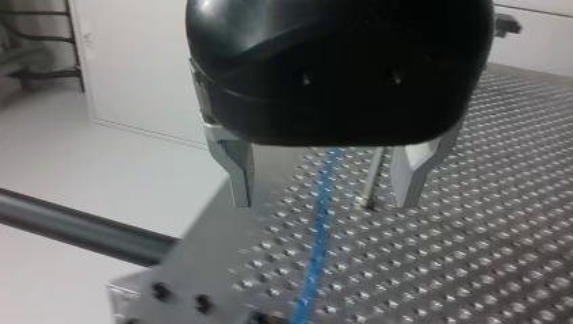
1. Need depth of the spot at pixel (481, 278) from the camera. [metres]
roughly 0.315 metres
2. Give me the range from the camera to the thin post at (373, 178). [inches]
roughly 14.3 inches
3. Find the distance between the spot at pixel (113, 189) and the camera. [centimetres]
roughly 142.3 centimetres
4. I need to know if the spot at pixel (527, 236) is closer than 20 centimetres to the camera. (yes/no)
no
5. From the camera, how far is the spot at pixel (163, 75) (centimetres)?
roughly 154.9 centimetres
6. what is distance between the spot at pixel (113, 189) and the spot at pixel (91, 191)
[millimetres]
roughly 68 millimetres
